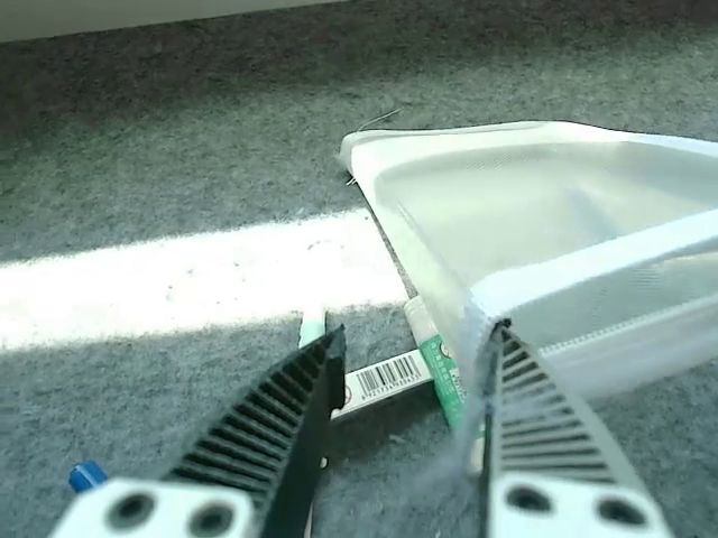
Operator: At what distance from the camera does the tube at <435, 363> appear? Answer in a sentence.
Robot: From where the picture was taken, the tube at <435, 363> is about 23.3 centimeters away.
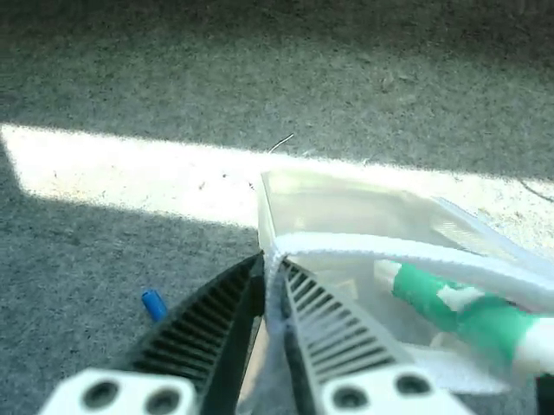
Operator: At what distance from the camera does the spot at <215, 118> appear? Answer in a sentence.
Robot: From where the picture was taken, the spot at <215, 118> is about 31.6 centimeters away.
